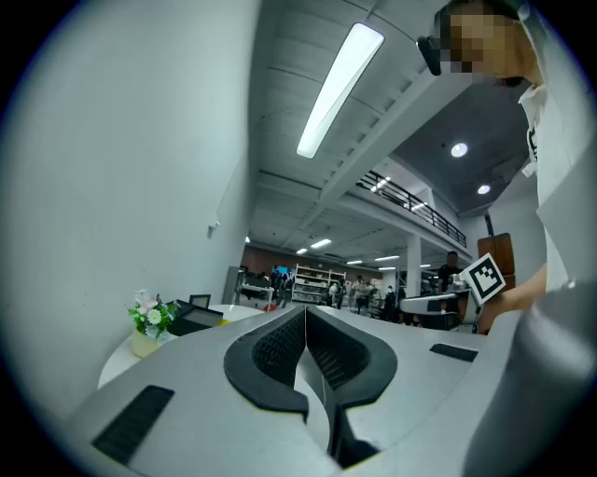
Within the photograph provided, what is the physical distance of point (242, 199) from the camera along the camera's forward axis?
1.70 meters

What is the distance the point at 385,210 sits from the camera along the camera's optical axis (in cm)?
263.9

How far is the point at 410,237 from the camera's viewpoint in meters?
2.92

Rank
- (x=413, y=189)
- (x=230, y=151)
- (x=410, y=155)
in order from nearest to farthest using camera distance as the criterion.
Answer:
(x=230, y=151) → (x=410, y=155) → (x=413, y=189)

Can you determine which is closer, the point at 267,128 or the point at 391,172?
the point at 267,128

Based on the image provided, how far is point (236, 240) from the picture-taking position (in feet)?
6.25

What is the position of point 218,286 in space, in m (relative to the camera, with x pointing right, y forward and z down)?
(-0.942, 1.413, 0.565)

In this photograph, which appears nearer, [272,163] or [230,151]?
[230,151]

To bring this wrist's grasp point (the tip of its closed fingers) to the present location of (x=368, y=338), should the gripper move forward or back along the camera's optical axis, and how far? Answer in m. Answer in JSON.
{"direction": "back", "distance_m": 0.053}

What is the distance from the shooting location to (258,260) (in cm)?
508.8

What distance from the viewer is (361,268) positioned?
491.9 centimetres

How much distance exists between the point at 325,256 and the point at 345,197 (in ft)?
10.07

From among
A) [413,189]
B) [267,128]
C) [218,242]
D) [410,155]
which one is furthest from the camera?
[413,189]

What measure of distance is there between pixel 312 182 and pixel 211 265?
190.0 cm

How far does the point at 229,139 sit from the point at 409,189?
5508mm

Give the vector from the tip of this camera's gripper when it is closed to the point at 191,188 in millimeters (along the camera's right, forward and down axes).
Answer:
(-551, 462, -290)

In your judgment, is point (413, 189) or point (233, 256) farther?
point (413, 189)

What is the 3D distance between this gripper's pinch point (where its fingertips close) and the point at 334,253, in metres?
5.06

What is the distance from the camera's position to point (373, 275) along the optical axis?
4685mm

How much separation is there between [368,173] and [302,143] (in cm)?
262.0

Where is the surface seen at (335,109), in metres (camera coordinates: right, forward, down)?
(0.239, 0.803, -0.923)

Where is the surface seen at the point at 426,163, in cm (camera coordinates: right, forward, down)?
(379.2, 318.6, -223.8)

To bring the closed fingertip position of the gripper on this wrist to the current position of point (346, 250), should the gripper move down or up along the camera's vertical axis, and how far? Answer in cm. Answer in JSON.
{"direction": "down", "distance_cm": 41.5}

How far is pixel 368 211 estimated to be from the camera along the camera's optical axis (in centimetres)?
250.7

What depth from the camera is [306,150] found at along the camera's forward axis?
1.23 metres

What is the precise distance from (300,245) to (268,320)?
4.88m

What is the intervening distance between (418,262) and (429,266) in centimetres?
276.5
